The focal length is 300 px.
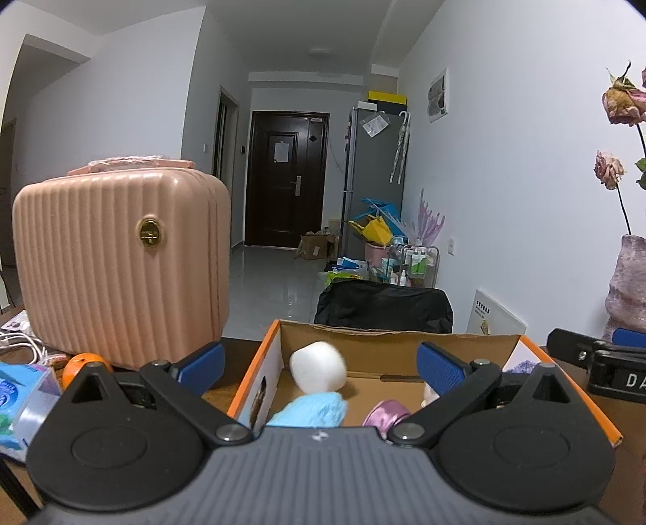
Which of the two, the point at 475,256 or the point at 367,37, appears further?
the point at 367,37

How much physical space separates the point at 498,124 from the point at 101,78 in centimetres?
331.0

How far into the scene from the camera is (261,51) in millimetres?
2985

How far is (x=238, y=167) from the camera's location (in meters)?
3.92

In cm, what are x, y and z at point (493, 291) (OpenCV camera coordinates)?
(75.4, 9.2, 117.6)

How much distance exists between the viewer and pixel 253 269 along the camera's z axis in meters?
3.42

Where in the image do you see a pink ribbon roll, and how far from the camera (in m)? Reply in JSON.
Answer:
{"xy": [385, 410], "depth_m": 0.195}

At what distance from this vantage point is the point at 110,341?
27.8cm

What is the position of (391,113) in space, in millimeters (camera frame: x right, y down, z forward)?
(676, -1514, 2578)

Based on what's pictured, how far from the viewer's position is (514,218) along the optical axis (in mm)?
1029

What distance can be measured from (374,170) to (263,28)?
78.50 inches

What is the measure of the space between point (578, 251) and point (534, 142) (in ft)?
1.53

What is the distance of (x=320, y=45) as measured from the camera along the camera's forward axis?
2.81m

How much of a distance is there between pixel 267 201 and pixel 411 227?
2692mm

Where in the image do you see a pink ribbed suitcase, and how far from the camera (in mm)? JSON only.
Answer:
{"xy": [121, 259], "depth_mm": 253}

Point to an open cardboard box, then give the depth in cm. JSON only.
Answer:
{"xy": [395, 343], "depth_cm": 34.5}

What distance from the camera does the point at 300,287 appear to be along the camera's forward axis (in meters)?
2.96

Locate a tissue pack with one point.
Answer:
(22,398)

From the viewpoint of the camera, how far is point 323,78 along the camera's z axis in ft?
12.11

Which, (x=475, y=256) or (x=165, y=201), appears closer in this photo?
(x=165, y=201)

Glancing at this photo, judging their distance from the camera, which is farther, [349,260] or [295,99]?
[295,99]
